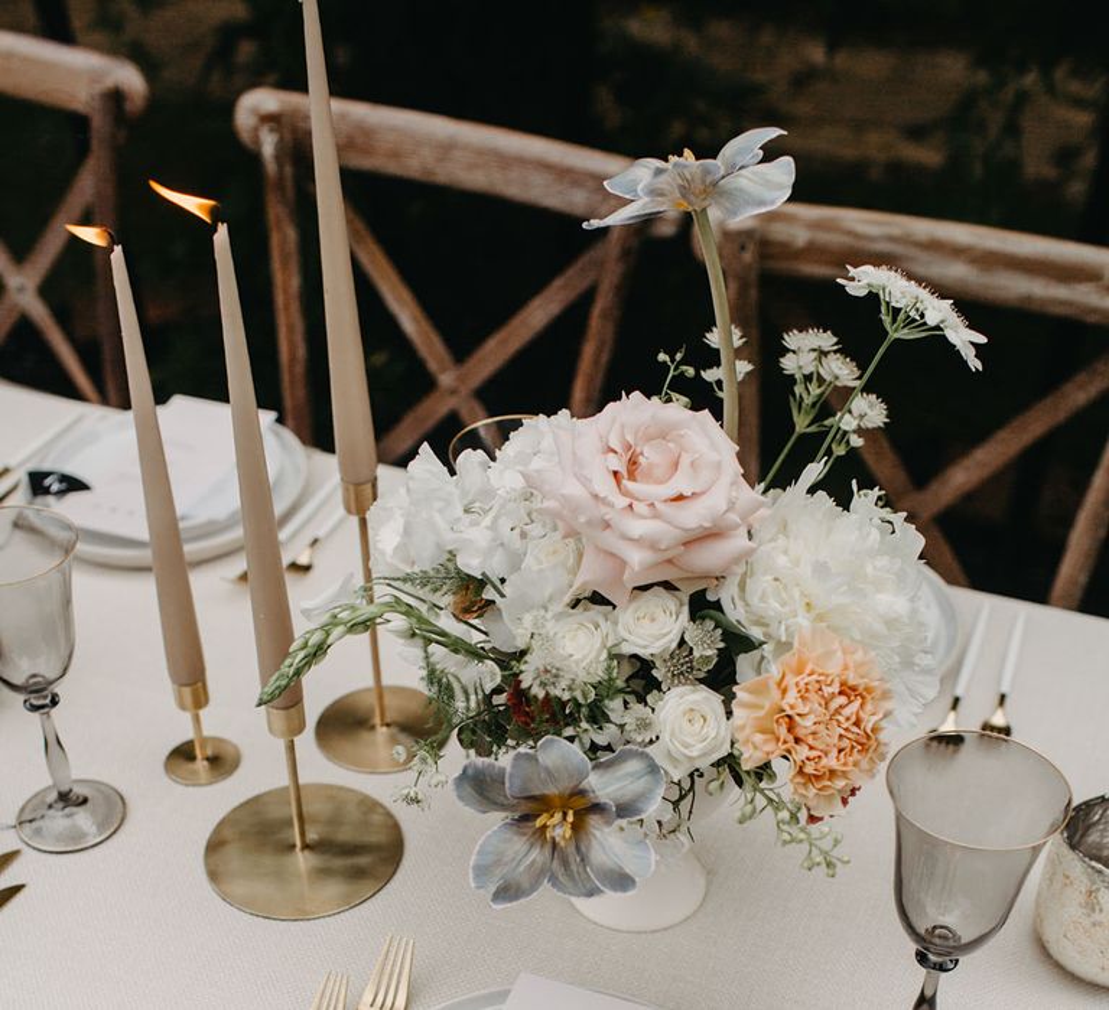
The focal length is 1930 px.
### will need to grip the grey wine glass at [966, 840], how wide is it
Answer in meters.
~0.073 m

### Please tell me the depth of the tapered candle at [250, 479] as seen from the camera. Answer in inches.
~39.9 in

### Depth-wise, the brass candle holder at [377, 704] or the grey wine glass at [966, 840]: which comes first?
The grey wine glass

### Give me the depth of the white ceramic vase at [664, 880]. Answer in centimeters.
~109.5 cm

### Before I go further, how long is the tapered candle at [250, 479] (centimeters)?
~28.6 cm

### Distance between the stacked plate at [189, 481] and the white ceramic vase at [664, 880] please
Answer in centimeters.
~51.7 cm

